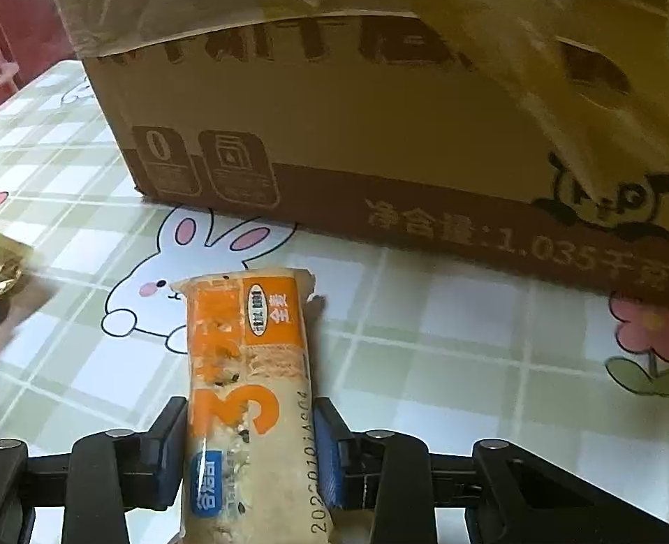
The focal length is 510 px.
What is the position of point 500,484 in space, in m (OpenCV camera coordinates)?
(0.028, 0.034, 0.078)

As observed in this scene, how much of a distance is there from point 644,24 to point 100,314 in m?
0.248

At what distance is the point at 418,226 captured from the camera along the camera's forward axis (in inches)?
8.87

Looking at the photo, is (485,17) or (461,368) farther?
(461,368)

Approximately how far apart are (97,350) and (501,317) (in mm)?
171

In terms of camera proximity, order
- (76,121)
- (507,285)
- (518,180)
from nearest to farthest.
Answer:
(518,180) → (507,285) → (76,121)

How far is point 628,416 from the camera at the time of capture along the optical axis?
0.161 metres

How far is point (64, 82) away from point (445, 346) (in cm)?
48.6

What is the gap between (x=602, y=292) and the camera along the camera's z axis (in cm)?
20.2

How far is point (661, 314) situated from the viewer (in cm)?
18.9

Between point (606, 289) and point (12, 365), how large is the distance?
0.883ft

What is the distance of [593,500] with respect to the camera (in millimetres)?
70

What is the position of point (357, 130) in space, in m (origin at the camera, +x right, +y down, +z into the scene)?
(0.010, -0.056, 0.204)

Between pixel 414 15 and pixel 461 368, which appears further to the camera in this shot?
pixel 461 368

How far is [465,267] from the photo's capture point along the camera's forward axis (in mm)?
223

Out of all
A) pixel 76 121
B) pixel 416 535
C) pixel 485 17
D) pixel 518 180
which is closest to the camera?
pixel 416 535

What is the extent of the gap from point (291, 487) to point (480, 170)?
0.136m

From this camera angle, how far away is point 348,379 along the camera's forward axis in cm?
19.0

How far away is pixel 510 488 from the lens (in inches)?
3.00

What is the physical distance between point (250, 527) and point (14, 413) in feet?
0.479

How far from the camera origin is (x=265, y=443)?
122 mm

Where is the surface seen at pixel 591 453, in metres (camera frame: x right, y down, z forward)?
(0.089, 0.059, 0.155)

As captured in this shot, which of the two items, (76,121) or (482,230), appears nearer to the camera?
(482,230)
